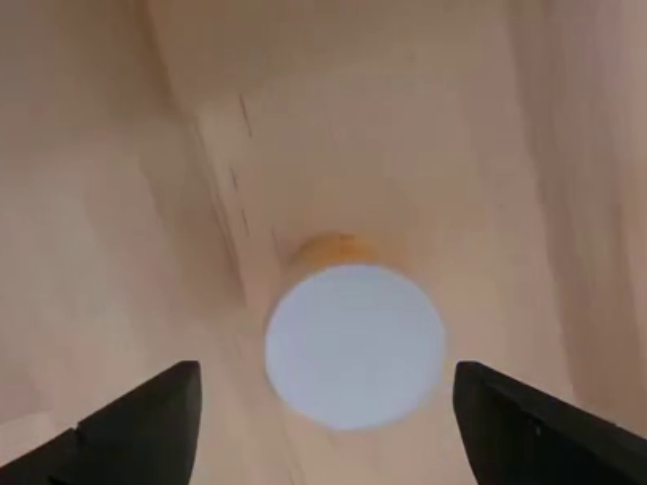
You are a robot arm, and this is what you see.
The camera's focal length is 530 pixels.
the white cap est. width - 4.5 centimetres
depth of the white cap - 13.1 centimetres
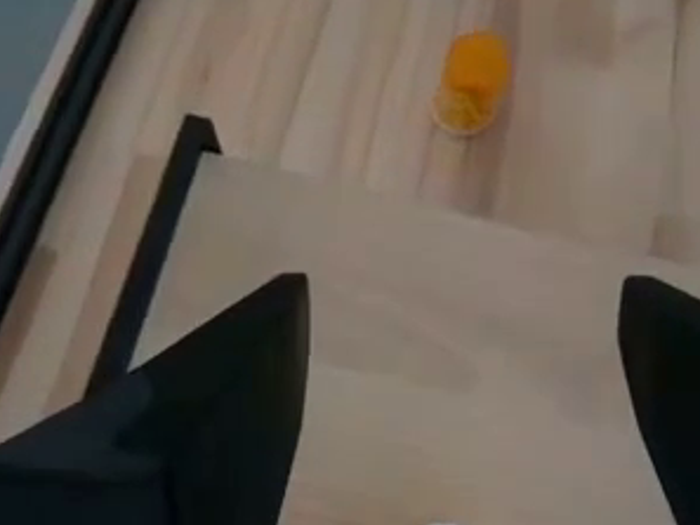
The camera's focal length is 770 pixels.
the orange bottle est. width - 4.1 centimetres
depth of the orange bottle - 47.2 centimetres
